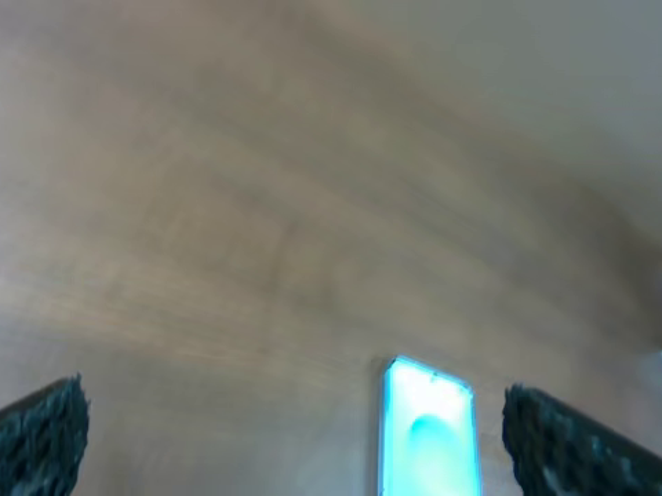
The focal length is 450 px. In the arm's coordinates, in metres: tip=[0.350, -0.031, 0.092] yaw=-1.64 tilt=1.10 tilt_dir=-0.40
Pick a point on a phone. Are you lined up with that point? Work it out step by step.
Phone: pixel (429, 456)
Going straight down, the gripper lands at: (151, 457)
Error right in the picture ≈ 0.149 m
Error up in the picture ≈ 0.009 m
Picture right, in the arm's axes = (cos(yaw), sin(yaw)) = (cos(-1.64), sin(-1.64)) = (-0.069, -0.998)
Picture up, in the arm's axes = (-sin(yaw), cos(yaw)) = (0.998, -0.069)
Move = error right × picture right + error up × picture up = 0.149 × (-0.069, -0.998) + 0.009 × (0.998, -0.069) = (-0.001, -0.149) m
Goal = tip + move = (0.350, -0.031) + (-0.001, -0.149) = (0.349, -0.180) m
Length of the move = √((-0.001)² + (-0.149)²) = 0.149 m
Lined up (within 0.02 m)? 0.149 ≥ 0.02, so no
